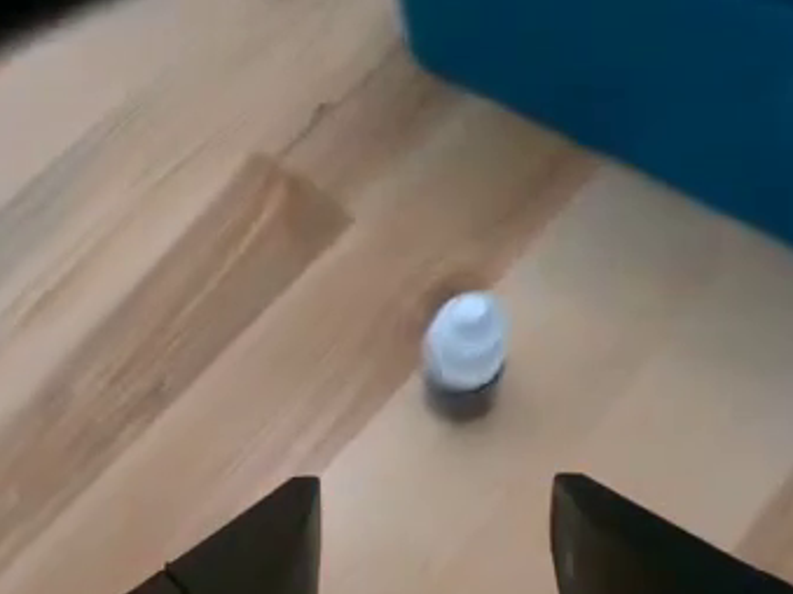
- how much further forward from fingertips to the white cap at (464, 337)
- roughly 5.7 cm
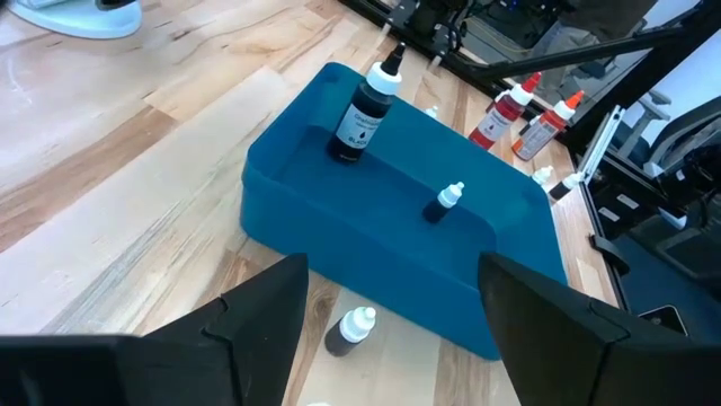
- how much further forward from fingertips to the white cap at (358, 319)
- roughly 8.7 cm
